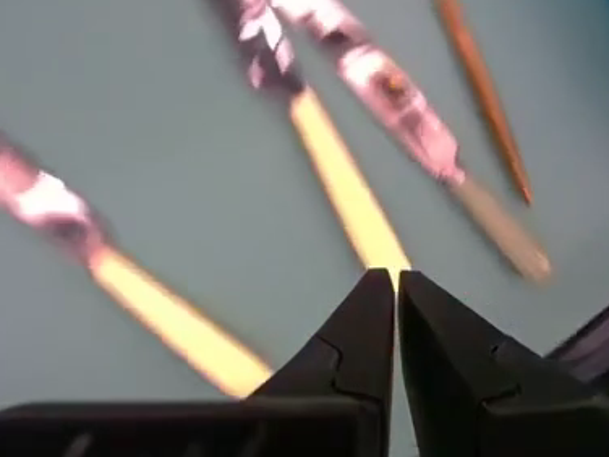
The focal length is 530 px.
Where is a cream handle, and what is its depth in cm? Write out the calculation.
Location: (347, 192)
Edge pixels: (325, 195), (363, 175)
Apparent span = sqrt((363 - 325)^2 + (195 - 175)^2) = 43 px
True span ≈ 1.9 cm
Depth = focal length * true span / apparent span = 530 * 1.9 / 43 = 23.4 cm
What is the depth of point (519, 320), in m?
0.345
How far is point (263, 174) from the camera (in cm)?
22.5
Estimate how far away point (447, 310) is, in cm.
8.5
